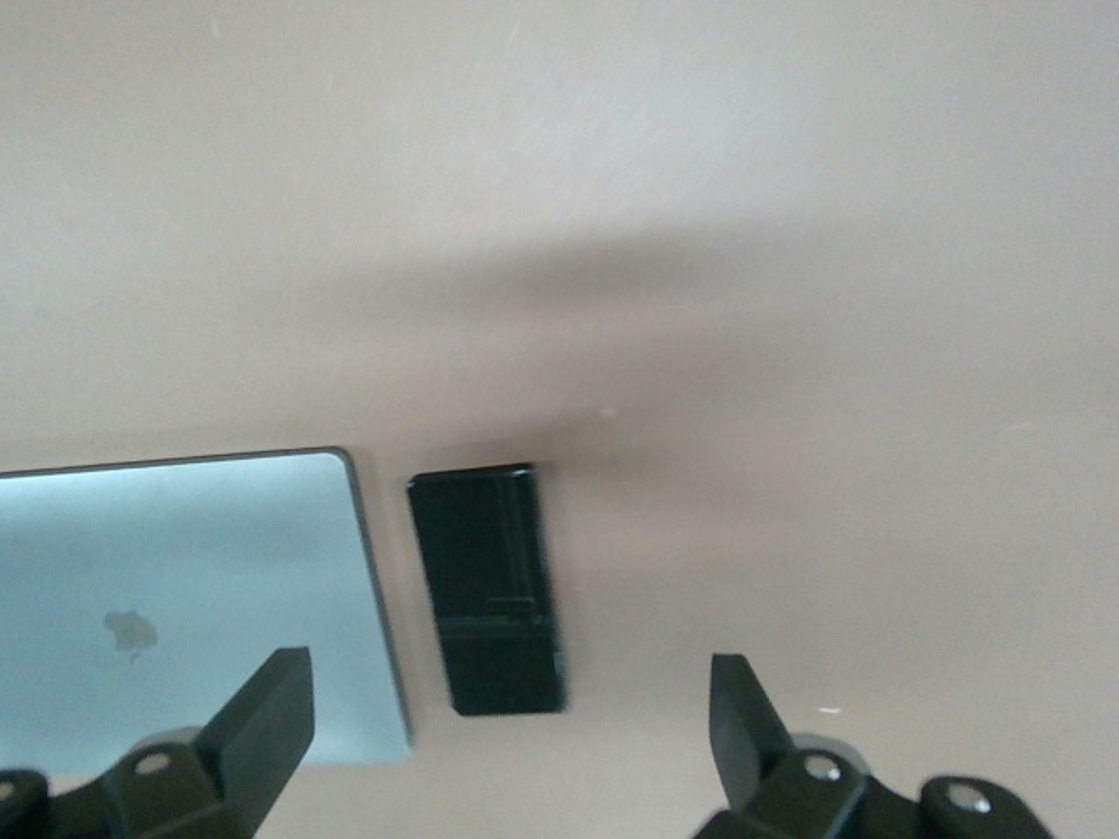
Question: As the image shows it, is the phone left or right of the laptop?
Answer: right

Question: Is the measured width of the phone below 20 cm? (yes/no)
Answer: yes

